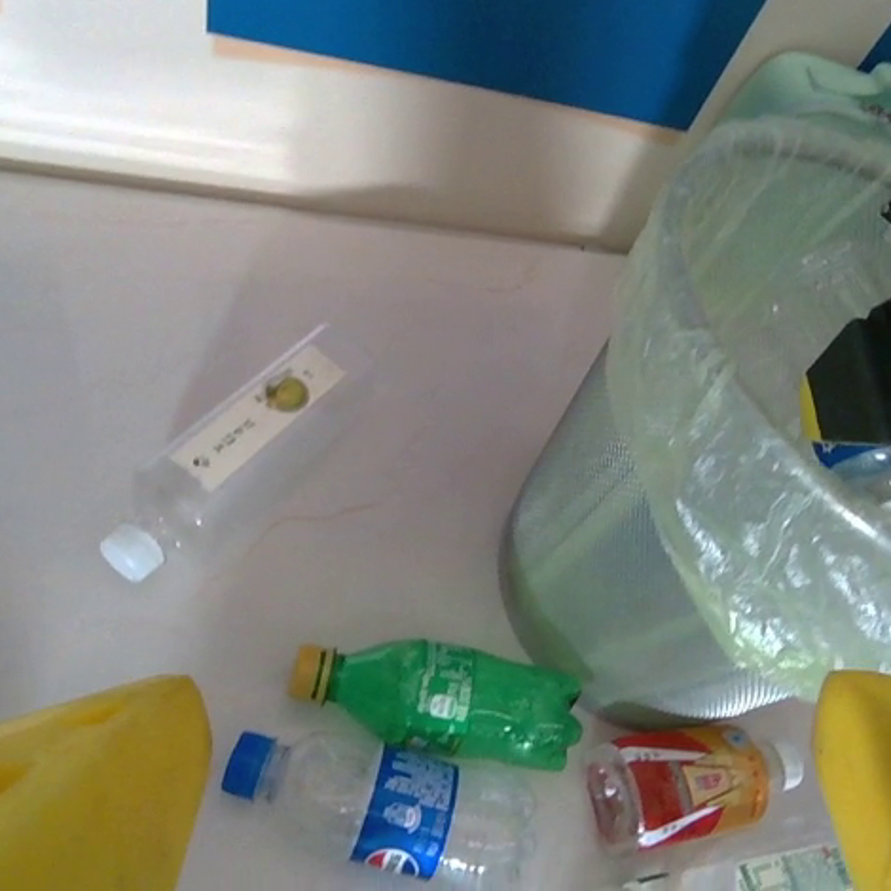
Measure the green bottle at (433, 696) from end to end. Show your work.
Actual size ≈ 16.3 cm
Edge pixels: (294, 666), (581, 729)
Apparent size = √((581 − 294)² + (729 − 666)²) = 294 px
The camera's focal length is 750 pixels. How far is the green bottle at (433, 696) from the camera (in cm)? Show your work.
Distance from the camera = focal length × actual size / apparent size = 750 × 16.3 / 294 = 41.6 cm
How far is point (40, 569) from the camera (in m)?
0.417
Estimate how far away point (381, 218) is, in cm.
69.5
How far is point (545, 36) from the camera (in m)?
0.586
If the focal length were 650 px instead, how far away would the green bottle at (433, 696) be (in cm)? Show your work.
Distance from the camera = focal length × actual size / apparent size = 650 × 16.3 / 294 = 36.0 cm
